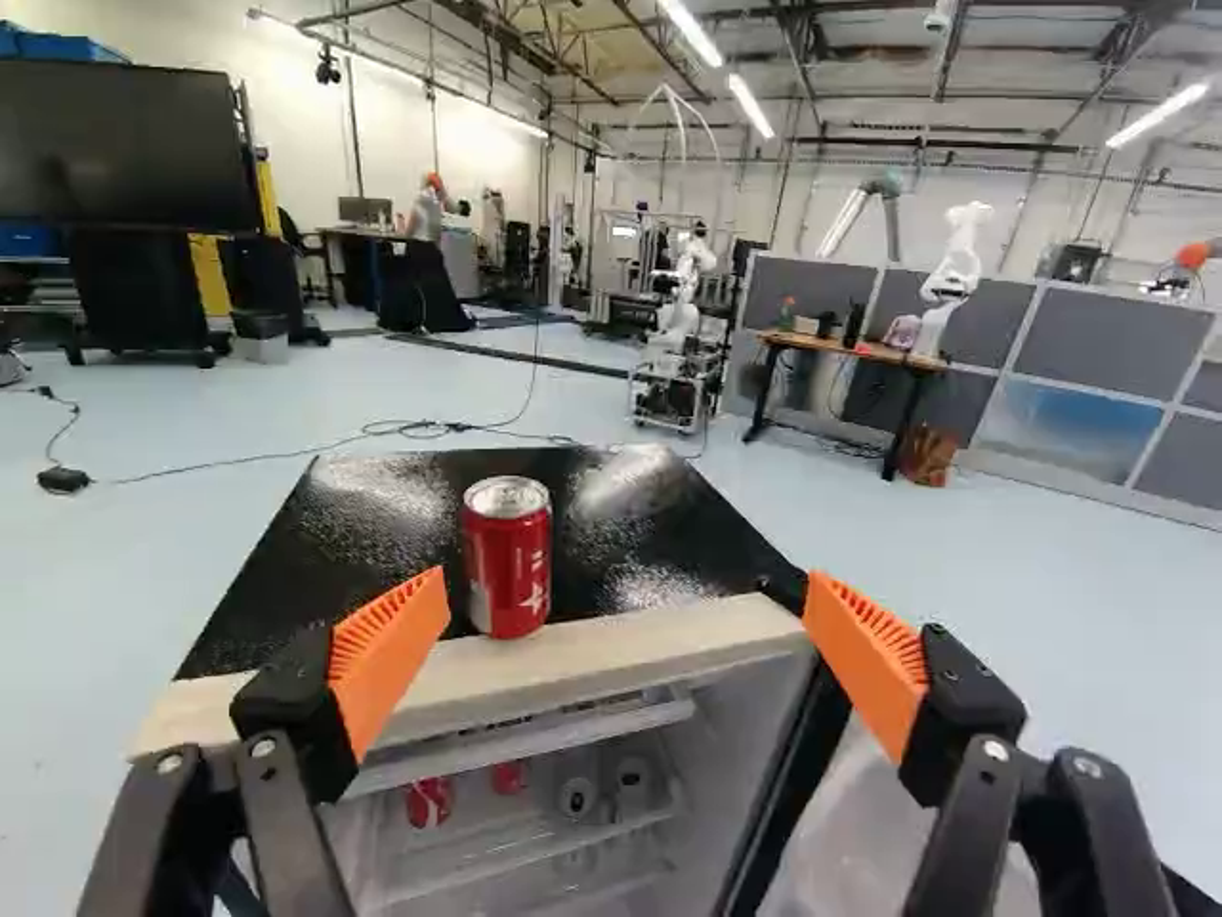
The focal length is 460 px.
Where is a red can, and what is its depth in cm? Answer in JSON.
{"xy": [506, 511], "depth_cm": 28.7}
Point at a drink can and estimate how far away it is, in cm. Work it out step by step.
Position in the image: (426, 797)
Opposite edges: (405, 805), (450, 800)
Span in pixels = √((450 − 405)² + (805 − 800)²) = 45 px
Actual span ≈ 5.3 cm
Distance from the camera = focal length × actual span / span in pixels = 460 × 5.3 / 45 = 54.2 cm
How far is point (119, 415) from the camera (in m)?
2.500
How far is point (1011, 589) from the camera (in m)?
1.878
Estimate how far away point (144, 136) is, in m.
2.598
